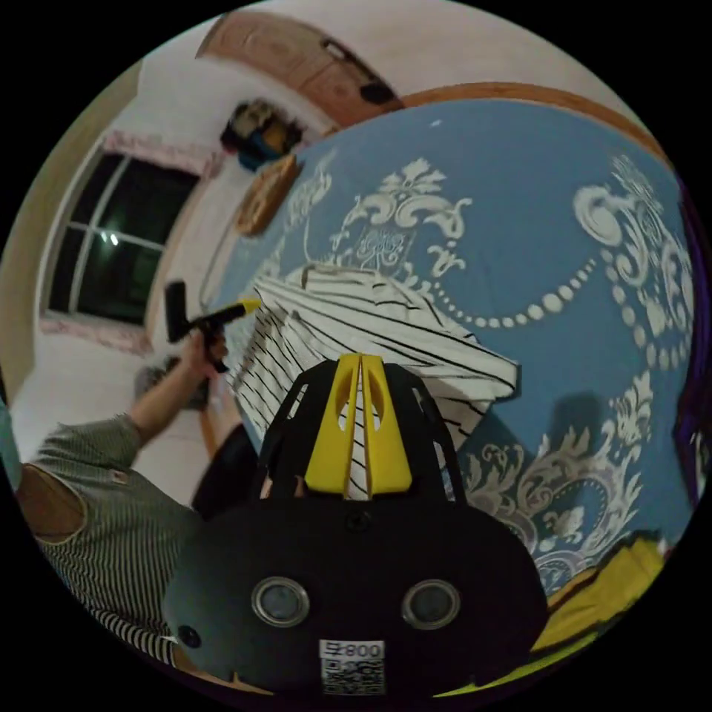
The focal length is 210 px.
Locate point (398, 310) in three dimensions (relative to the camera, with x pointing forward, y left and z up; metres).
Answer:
(0.373, -0.075, 0.100)

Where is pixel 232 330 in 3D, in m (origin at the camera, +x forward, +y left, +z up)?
(0.943, 0.639, 0.173)

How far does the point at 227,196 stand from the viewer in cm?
289.3

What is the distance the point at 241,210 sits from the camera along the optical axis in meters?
1.132

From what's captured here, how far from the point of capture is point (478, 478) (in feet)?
0.845

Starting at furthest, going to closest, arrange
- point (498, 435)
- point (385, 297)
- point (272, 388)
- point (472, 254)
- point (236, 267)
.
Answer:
1. point (236, 267)
2. point (272, 388)
3. point (385, 297)
4. point (472, 254)
5. point (498, 435)

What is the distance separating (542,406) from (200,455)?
172.37 inches

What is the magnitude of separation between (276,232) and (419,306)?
2.887ft

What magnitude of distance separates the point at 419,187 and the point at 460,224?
0.173 meters

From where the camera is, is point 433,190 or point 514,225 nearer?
point 514,225

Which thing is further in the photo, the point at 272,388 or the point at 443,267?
the point at 272,388

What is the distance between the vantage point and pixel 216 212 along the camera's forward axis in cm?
293.2

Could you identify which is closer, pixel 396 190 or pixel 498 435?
pixel 498 435

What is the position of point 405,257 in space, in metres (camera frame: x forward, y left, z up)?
(0.393, -0.098, 0.221)

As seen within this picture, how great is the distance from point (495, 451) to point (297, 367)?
46.9cm

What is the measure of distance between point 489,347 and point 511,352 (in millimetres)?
34

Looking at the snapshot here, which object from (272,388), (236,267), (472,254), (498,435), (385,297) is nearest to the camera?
(498,435)

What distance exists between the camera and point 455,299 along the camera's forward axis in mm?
321

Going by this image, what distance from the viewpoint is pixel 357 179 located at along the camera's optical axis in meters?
0.525

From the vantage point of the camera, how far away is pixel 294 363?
0.538m

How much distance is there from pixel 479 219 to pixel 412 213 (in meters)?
0.156

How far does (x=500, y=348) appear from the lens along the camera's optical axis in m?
0.267

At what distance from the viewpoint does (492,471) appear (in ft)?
0.811
